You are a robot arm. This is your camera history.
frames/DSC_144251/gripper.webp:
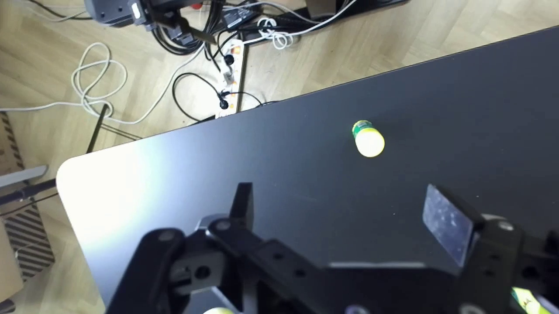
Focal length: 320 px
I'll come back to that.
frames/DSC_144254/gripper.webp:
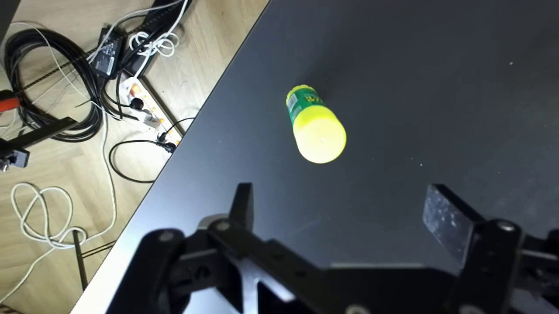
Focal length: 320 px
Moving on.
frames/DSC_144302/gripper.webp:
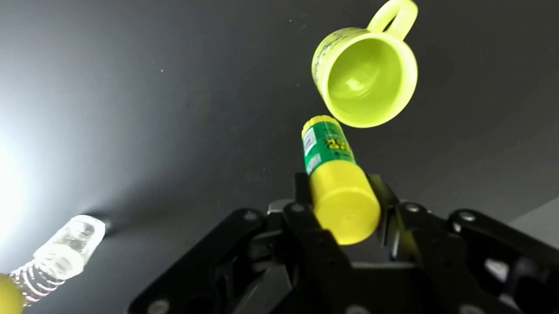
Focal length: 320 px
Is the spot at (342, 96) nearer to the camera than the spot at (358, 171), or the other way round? the spot at (358, 171)
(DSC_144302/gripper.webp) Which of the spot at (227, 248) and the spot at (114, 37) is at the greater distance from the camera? the spot at (114, 37)
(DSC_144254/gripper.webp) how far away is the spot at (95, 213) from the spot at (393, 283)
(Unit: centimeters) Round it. 132 cm
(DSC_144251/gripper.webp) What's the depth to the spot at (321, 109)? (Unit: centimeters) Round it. 49 cm
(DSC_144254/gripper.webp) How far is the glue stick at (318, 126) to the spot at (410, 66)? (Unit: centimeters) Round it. 15 cm
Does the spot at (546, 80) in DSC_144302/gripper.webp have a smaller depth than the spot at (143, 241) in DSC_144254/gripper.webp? no
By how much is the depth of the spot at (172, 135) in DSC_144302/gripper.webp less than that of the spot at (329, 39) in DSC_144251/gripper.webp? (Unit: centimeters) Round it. 76 cm
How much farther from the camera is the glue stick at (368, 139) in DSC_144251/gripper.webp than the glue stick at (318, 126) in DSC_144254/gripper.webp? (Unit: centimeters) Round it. 18 cm
